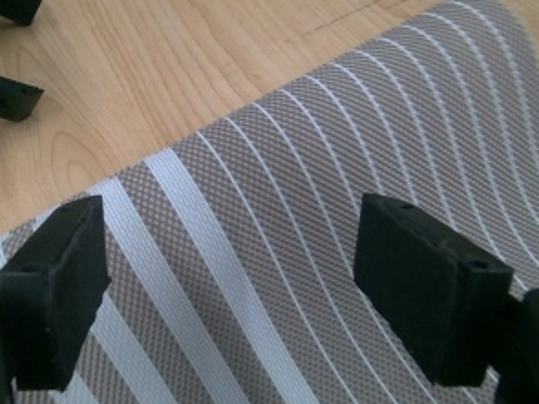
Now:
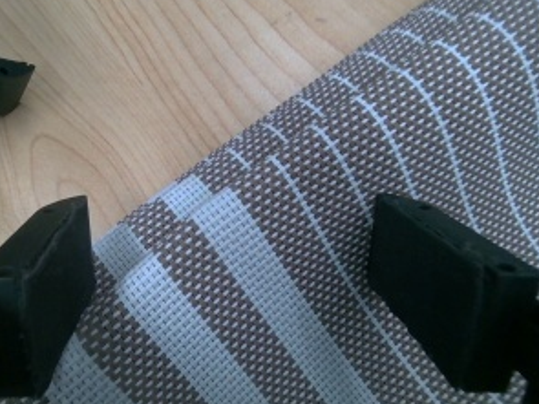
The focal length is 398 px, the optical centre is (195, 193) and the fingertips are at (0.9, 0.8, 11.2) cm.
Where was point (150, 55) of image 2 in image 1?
[141, 88]
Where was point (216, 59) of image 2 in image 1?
[184, 94]
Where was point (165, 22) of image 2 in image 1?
[154, 68]
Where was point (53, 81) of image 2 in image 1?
[73, 98]
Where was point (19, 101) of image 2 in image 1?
[30, 112]
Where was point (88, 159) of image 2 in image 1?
[90, 150]
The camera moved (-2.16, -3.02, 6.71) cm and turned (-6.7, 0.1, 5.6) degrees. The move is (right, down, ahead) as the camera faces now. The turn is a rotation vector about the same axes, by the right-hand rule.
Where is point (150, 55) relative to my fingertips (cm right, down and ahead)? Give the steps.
Match in image 1: (141, 88)
Lens distortion: small
Corrected for the turn = (141, 88) rotated by (6.7, -0.1, -5.6) degrees = (126, 43)
Disparity in x = 126 - 150 = -24 px
Pixels from centre = 126 - 195 = -69 px
Depth = (focal length * move right - pixels from centre * move ahead) / disparity = (398 * (-2.16) - (-69) * 6.71) / (-24) = (-859.68 - (-462.99)) / (-24) = -396.69 / (-24) = 16.5 cm
Right of the camera = (x - centre x) * depth / focal length = (150 - 195) * 16.5 / 398 = -1.9 cm
Down from the camera = (y - centre y) * depth / focal length = (55 - 193) * 16.5 / 398 = -5.7 cm
From the fingertips = (right, down, depth) - fingertips = (-1.9, -5.7, 16.5) - (0.9, 0.8, 11.2) = (-2.8, -6.5, 5.3) cm
Between the fingers? no
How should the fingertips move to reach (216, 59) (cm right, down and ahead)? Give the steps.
Match in image 1: (184, 94)
Lens distortion: small
Corrected for the turn = (184, 94) rotated by (6.7, -0.1, -5.6) degrees = (171, 45)
Disparity in x = 171 - 216 = -45 px
Pixels from centre = 171 - 195 = -24 px
Depth = (focal length * move right - pixels from centre * move ahead) / disparity = (398 * (-2.16) - (-24) * 6.71) / (-45) = (-859.68 - (-161.04)) / (-45) = -698.64 / (-45) = 15.5 cm
Right of the camera = (x - centre x) * depth / focal length = (216 - 195) * 15.5 / 398 = 0.8 cm
Down from the camera = (y - centre y) * depth / focal length = (59 - 193) * 15.5 / 398 = -5.2 cm
From the fingertips = (right, down, depth) - fingertips = (0.8, -5.2, 15.5) - (0.9, 0.8, 11.2) = (-0.1, -6.0, 4.3) cm
Between the fingers? no
